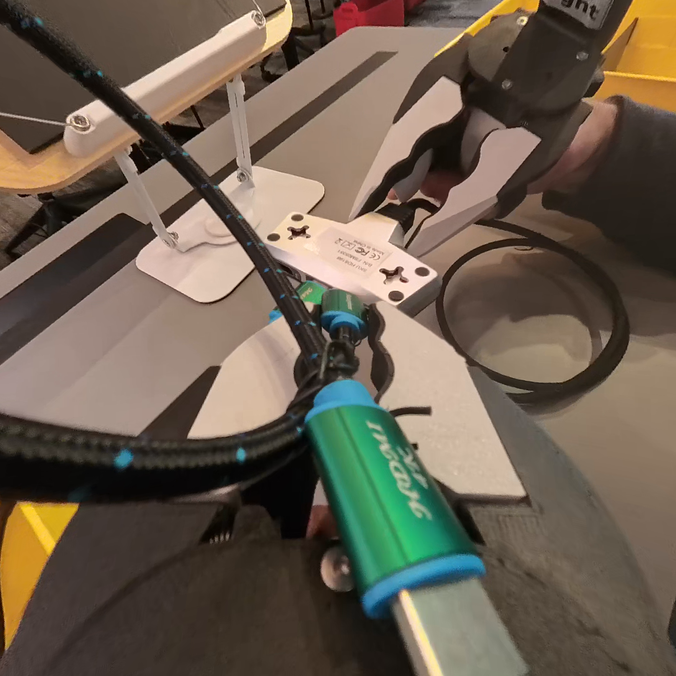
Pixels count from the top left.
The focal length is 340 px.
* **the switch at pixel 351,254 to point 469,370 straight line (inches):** 4
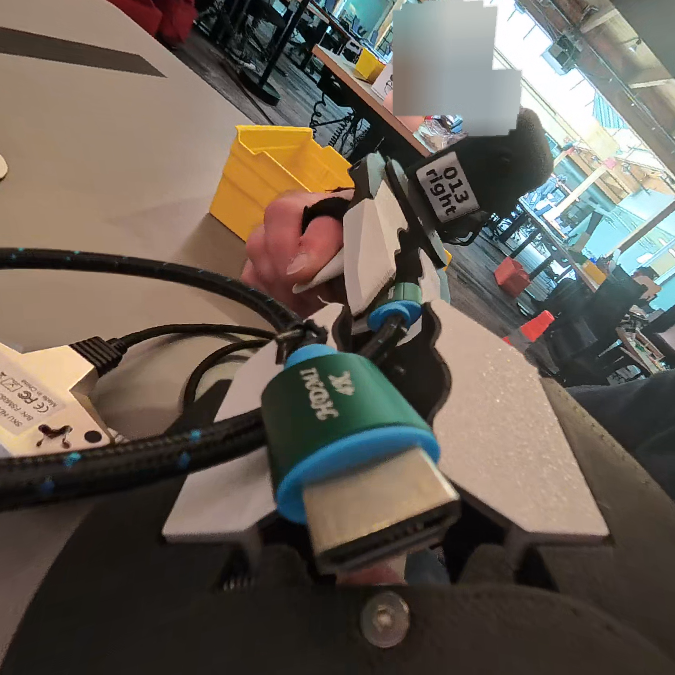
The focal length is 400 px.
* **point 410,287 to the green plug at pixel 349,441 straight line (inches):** 4
